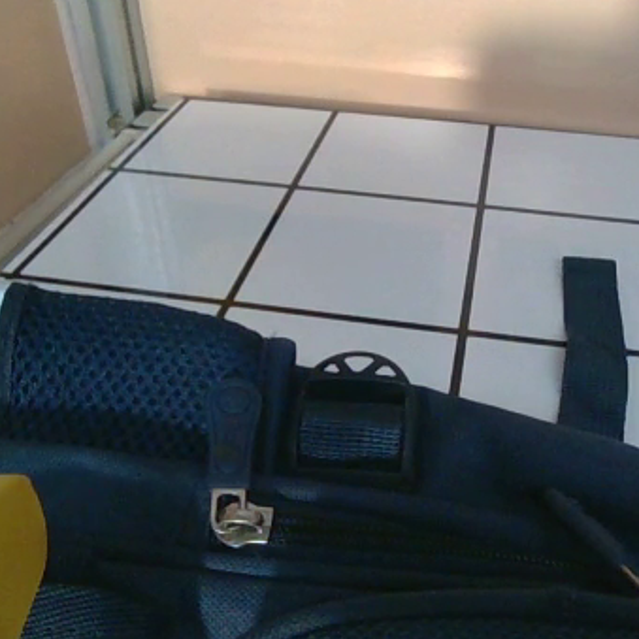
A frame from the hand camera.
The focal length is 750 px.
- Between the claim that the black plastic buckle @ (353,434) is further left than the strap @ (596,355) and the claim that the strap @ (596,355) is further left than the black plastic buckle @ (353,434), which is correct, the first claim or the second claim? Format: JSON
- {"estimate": "the first claim"}
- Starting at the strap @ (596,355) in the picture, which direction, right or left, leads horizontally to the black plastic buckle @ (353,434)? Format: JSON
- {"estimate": "left"}
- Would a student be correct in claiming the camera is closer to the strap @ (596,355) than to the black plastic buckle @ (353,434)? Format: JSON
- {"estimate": "no"}
